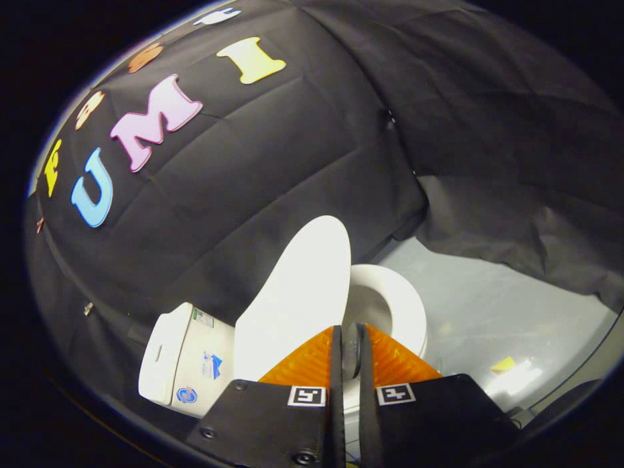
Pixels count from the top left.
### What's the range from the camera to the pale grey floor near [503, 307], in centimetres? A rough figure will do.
Estimated at 51 cm.

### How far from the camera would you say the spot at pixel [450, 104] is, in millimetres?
Close to 451 mm.

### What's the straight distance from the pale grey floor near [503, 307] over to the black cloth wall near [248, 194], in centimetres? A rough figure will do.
Roughly 109 cm in a straight line.

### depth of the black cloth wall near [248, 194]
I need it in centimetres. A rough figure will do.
Its depth is about 79 cm.

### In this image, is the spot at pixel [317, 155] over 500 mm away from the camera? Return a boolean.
true

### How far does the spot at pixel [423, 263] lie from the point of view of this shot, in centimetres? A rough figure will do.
90 cm from the camera.

